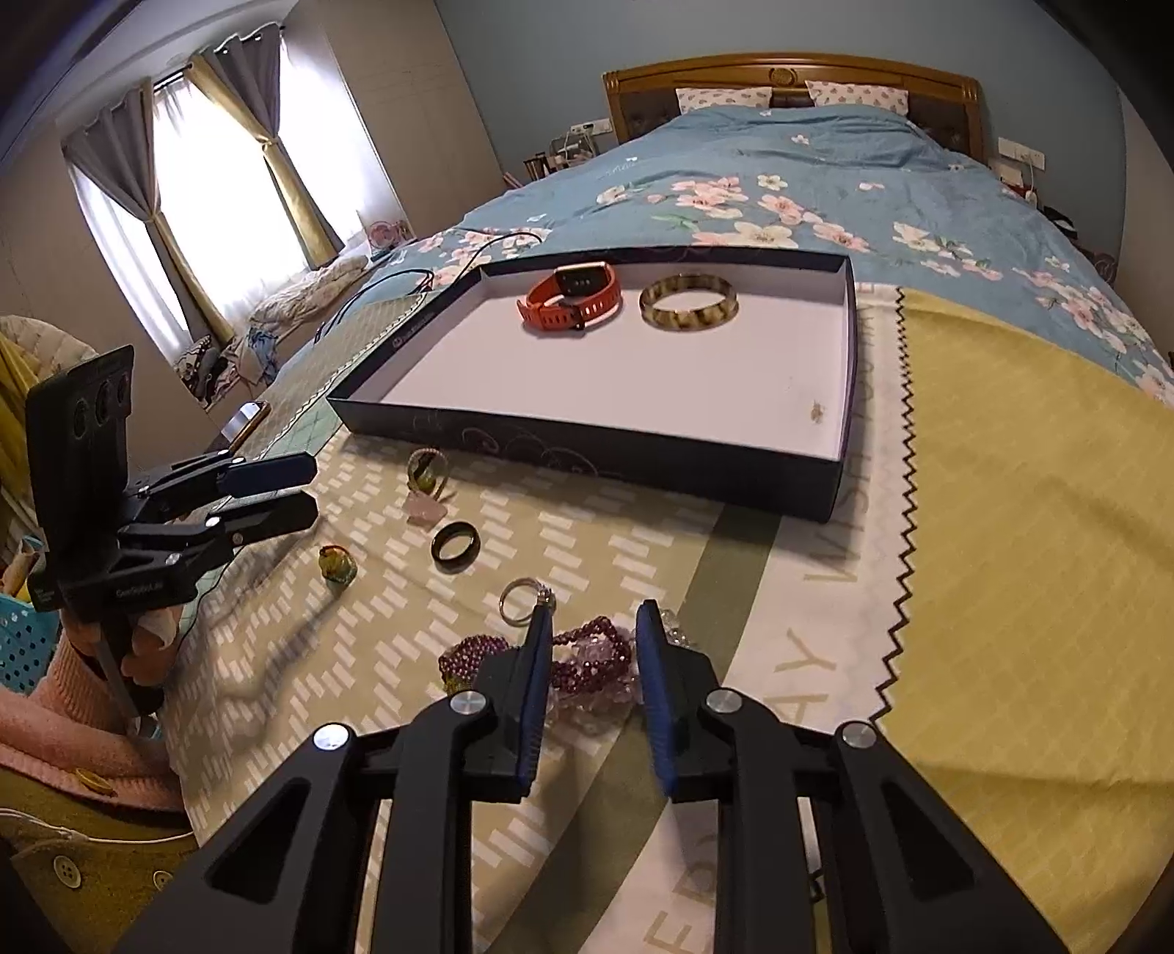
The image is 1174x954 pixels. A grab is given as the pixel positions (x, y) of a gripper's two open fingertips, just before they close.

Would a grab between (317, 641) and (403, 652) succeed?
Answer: No

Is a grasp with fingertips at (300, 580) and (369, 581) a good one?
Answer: No

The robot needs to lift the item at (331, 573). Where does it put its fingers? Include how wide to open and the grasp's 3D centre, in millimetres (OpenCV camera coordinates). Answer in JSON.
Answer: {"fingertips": [[314, 572], [365, 561]], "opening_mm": 38, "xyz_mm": [-124, 29, 198]}

